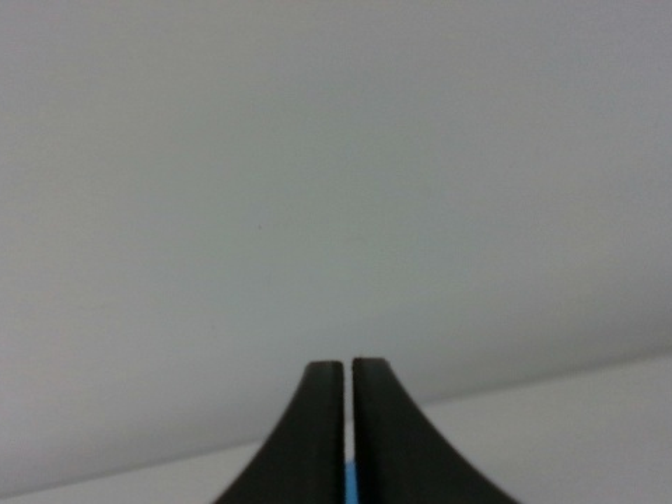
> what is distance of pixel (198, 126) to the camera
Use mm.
592
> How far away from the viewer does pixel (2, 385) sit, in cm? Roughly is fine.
67
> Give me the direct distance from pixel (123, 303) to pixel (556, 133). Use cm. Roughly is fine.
45
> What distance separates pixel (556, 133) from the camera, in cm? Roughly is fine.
60
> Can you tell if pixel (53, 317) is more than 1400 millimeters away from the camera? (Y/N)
N
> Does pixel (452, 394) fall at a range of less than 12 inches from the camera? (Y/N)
N
